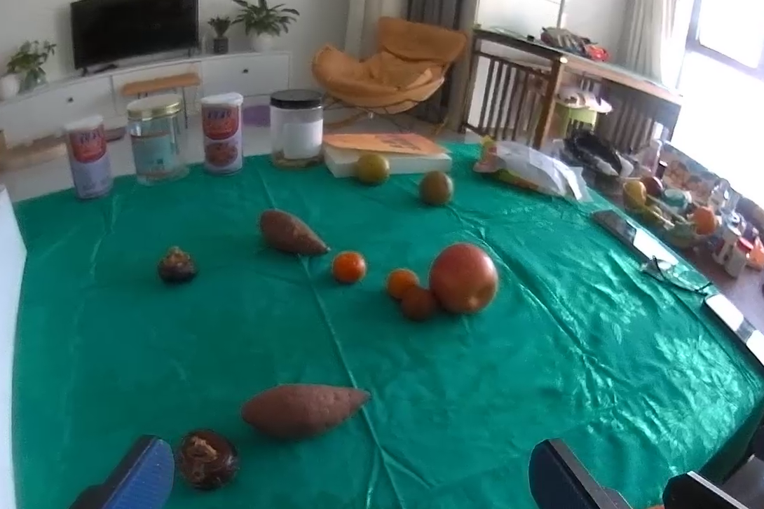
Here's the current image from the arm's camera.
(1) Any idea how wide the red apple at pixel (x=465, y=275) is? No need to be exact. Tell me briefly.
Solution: For the red apple at pixel (x=465, y=275), the width is 6 cm.
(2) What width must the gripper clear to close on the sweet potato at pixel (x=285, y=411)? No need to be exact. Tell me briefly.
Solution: The estimated width of the sweet potato at pixel (x=285, y=411) is 4 cm.
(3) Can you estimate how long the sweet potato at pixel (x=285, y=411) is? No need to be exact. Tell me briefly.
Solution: The object referred to as the sweet potato at pixel (x=285, y=411) is roughly 8 cm long.
